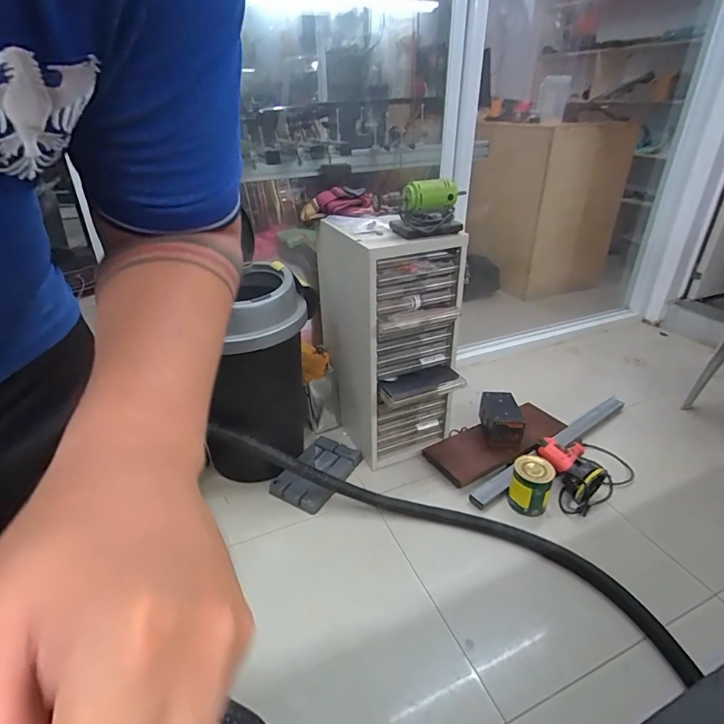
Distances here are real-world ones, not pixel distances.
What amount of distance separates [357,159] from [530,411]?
113.9 centimetres

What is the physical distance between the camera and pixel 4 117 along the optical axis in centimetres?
21.5

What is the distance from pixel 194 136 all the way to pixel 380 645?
1037 millimetres

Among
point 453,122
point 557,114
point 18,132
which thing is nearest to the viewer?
point 18,132

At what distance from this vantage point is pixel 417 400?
1393 mm

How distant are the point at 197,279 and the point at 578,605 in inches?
45.18

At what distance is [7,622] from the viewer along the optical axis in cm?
12.6

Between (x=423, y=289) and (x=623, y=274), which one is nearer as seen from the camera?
(x=423, y=289)

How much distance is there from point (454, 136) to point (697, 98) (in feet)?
2.81

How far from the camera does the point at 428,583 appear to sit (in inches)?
42.98

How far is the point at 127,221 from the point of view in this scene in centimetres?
30.7

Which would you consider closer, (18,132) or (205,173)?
(18,132)

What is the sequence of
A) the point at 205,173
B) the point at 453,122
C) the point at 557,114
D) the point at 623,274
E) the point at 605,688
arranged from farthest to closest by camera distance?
the point at 623,274
the point at 557,114
the point at 453,122
the point at 605,688
the point at 205,173

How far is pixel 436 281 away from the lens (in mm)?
1178

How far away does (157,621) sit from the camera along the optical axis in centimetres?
12.2

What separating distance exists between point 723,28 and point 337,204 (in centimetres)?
138.0

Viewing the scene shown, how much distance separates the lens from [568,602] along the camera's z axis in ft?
3.46

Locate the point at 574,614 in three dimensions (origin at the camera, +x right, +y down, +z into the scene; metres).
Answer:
(0.489, 0.581, 1.033)

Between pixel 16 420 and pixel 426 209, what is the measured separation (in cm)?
93.6

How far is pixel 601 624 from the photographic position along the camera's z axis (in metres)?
1.00

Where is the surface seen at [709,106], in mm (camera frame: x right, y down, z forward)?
(1110, -817, 1432)

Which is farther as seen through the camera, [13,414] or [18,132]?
[13,414]

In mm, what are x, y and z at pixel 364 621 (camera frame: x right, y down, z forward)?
(6, 586, 1012)
